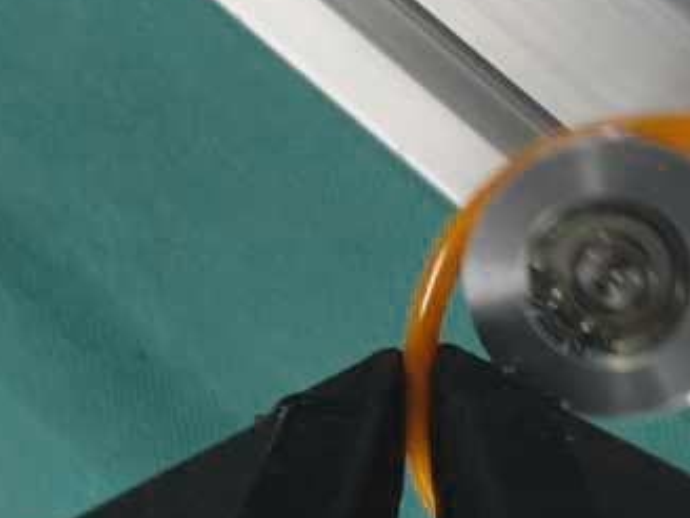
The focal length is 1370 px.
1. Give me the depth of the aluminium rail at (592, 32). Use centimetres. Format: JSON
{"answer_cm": 18.2}
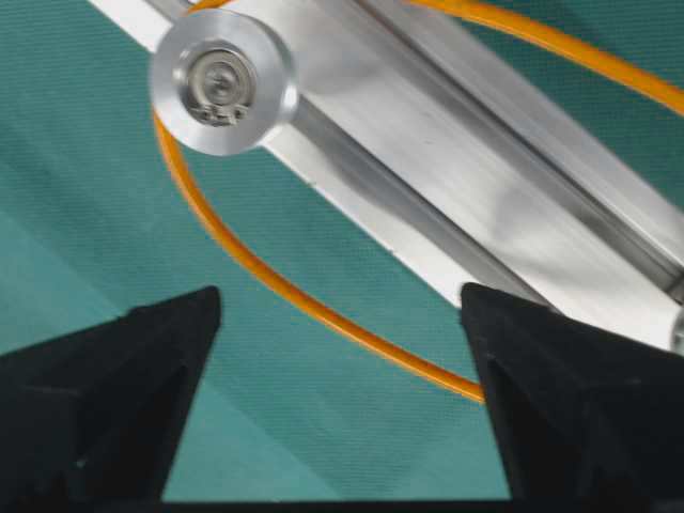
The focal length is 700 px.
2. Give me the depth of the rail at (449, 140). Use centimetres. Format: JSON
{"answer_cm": 19.2}
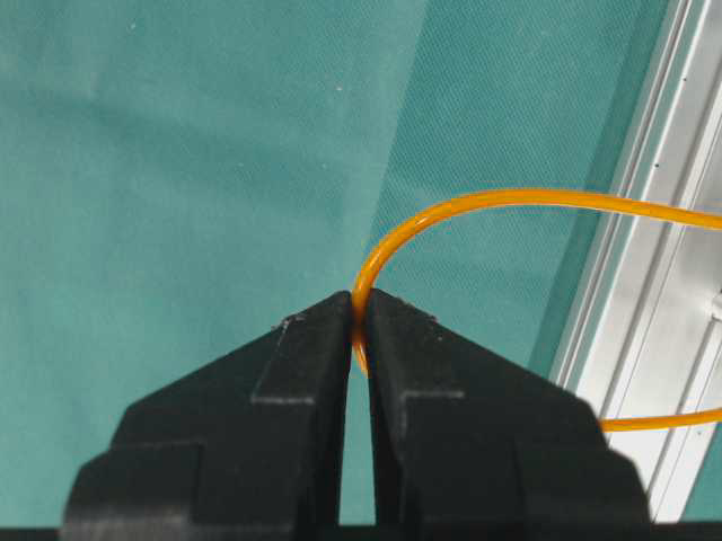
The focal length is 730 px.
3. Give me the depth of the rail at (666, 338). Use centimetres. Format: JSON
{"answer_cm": 27.6}
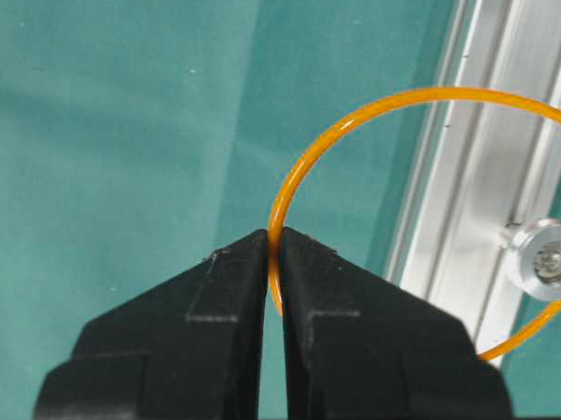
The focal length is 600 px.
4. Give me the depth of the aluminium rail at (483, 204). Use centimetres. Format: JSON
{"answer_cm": 27.5}
